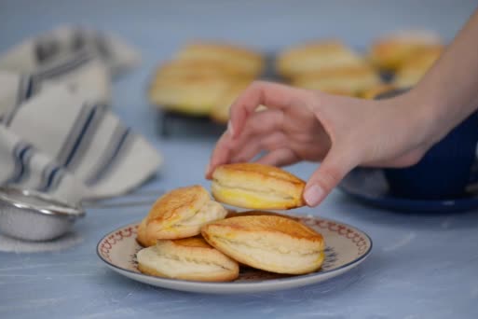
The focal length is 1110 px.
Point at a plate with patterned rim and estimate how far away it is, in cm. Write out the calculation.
Pixel: (249, 280)
Endpoints: (107, 265), (368, 254)
Apparent span = sqrt((368 - 107)**2 + (265 - 254)**2) = 261 px
Real span ~ 17.6 cm
Distance = focal length * real span / apparent span = 1110 * 17.6 / 261 = 74.9 cm
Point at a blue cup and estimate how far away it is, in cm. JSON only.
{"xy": [452, 161], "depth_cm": 88.8}
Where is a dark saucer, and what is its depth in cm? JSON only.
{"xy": [470, 198], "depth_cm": 88.2}
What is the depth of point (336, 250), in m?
0.766
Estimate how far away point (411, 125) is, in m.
0.806
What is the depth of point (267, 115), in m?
0.895
